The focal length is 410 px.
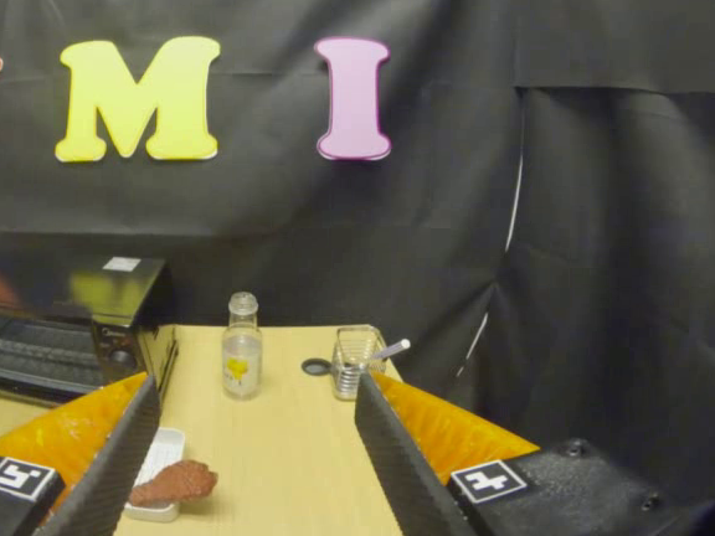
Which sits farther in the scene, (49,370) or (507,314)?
(507,314)

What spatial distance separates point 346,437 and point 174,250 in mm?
559

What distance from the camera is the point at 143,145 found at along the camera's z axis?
2.279 feet

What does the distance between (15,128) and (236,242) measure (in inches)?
23.24

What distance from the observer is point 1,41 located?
462mm

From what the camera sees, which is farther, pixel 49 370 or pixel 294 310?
pixel 294 310

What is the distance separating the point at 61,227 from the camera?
67.8 cm

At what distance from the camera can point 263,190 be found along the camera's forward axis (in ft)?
2.617

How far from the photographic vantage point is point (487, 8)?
774 mm

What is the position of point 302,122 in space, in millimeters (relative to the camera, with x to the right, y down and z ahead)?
(-105, -343, 771)

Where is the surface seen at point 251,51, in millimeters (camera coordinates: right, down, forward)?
(-198, -514, 696)

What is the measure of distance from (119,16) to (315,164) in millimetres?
586

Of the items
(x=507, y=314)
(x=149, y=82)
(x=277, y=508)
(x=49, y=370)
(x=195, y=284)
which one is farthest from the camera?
(x=507, y=314)

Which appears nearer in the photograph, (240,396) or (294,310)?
(240,396)

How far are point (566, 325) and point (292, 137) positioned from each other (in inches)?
30.61

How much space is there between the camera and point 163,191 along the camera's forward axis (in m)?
0.739

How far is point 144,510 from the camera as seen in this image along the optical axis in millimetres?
311

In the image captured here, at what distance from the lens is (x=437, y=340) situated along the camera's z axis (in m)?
1.084

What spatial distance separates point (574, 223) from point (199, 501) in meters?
0.889

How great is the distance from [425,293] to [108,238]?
2.519ft

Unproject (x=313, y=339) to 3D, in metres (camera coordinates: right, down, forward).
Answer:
(-0.086, 0.169, 0.813)

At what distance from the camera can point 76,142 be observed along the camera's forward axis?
636 millimetres

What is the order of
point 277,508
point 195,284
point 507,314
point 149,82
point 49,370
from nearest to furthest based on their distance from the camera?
point 277,508 < point 49,370 < point 149,82 < point 195,284 < point 507,314
